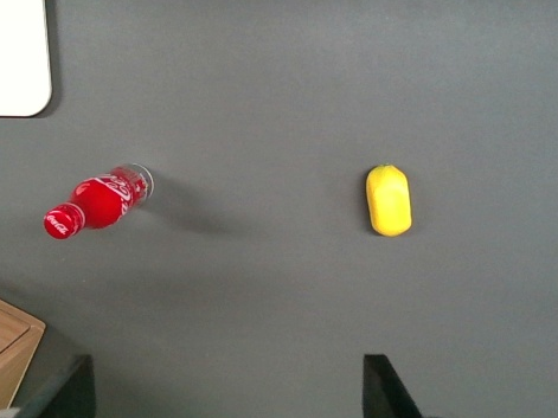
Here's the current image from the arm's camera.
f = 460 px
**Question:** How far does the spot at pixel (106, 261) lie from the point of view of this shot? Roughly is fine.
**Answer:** 0.57 metres

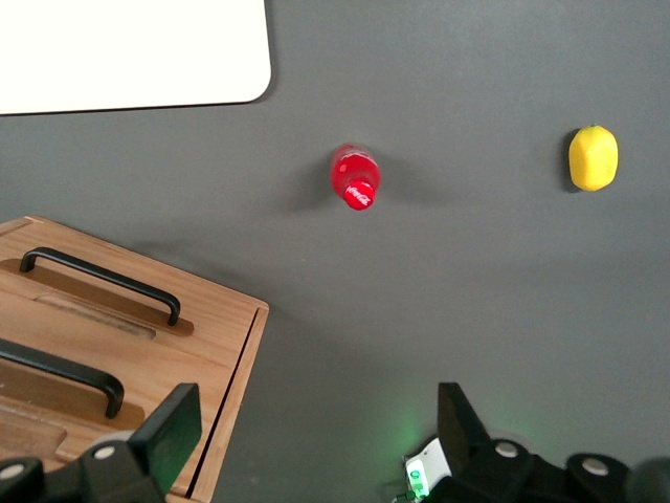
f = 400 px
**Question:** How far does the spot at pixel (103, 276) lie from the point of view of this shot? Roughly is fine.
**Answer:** 0.42 metres

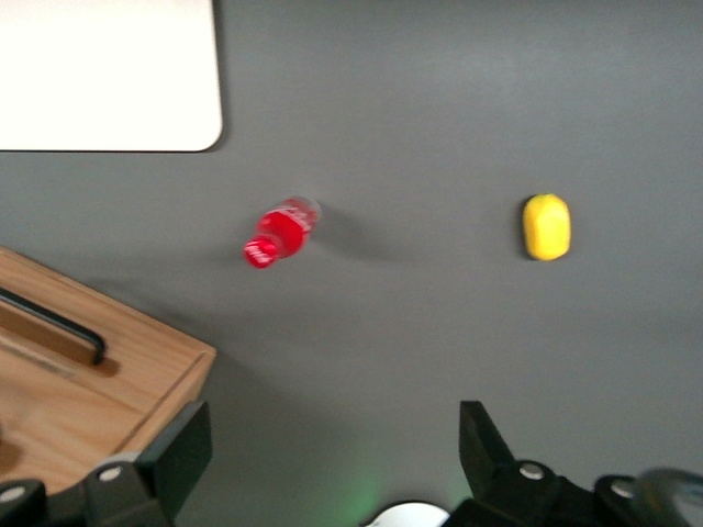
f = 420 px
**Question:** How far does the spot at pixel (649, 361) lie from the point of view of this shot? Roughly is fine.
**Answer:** 0.58 metres

